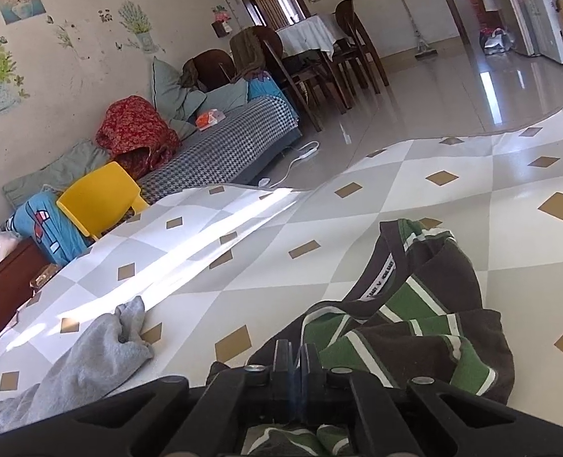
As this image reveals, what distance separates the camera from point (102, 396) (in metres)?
0.406

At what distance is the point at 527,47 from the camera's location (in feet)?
6.883

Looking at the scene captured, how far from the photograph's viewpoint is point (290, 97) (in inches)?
94.29

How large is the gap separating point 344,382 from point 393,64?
14.781ft

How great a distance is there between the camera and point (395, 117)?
2146 mm

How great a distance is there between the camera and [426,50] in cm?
394.4

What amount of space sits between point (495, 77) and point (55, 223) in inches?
103.36

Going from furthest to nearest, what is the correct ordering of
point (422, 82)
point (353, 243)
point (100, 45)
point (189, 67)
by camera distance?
point (422, 82) → point (189, 67) → point (100, 45) → point (353, 243)

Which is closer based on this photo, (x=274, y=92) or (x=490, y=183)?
(x=490, y=183)

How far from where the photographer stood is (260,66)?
87.45 inches

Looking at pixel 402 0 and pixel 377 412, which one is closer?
pixel 377 412

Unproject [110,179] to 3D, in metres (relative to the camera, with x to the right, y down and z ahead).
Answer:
(-0.543, -0.163, 1.116)

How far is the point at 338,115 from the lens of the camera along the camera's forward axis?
2726mm

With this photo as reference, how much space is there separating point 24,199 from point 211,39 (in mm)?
2294

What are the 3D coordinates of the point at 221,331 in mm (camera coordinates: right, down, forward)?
(-71, 120, 431)

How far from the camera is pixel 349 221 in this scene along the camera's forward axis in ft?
1.849

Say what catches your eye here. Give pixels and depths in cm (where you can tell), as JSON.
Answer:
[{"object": "sofa", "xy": [226, 134], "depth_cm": 175.2}, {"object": "yellow chair", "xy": [100, 200], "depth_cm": 106.6}, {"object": "striped shirt", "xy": [414, 331]}, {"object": "shiny tiled floor", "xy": [440, 93]}, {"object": "mat", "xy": [540, 265], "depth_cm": 27.7}]

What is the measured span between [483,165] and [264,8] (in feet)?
14.076
